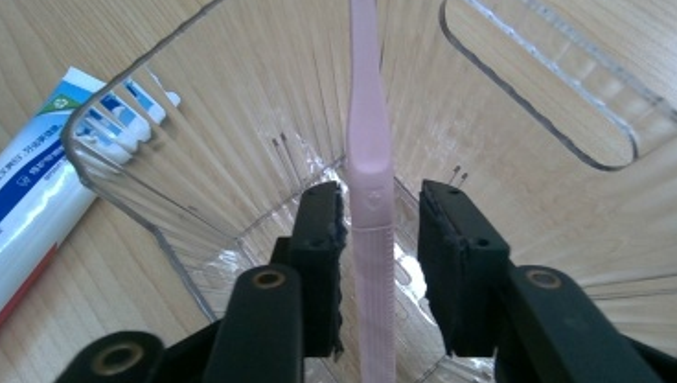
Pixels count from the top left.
Seen from the camera, the spot at pixel x=596, y=282 lies at a depth of 6.6 inches.
In the depth comparison of the spot at pixel x=111, y=146 and the spot at pixel x=571, y=109, the closer one is the spot at pixel x=111, y=146.
In camera coordinates, the pink toothbrush near x=370, y=137 has a depth of 3.4 inches.
In camera coordinates, the spot at pixel x=302, y=89 has a depth of 5.1 inches.
The distance between the lens and the spot at pixel x=663, y=330 is 6.3 inches.
The range from the camera to the spot at pixel x=350, y=359 is 6.4 inches.
The distance from the camera to the spot at pixel x=240, y=214 comes out to 6.7 inches.
